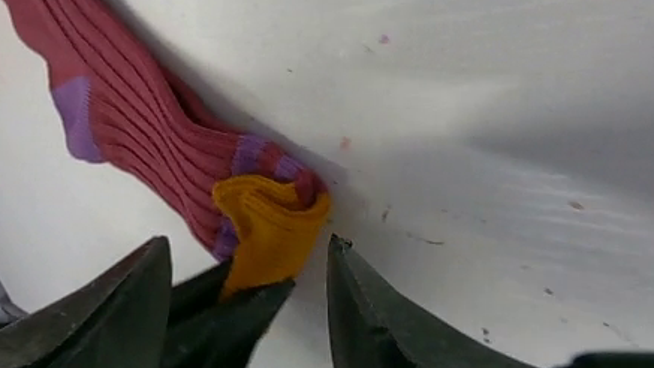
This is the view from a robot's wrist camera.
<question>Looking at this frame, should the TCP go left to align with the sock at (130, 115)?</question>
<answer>Yep</answer>
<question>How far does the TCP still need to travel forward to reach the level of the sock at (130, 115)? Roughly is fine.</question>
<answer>Something like 0.11 m.</answer>
